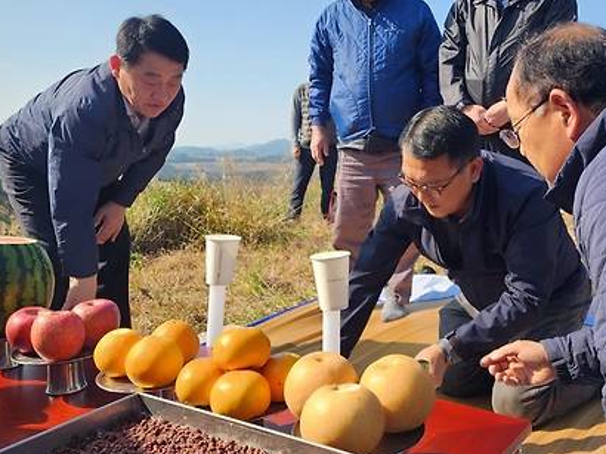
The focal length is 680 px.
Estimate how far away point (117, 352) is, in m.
1.480
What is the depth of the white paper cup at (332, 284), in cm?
171.7
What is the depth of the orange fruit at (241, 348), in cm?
137.8
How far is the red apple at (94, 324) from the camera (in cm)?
163.0
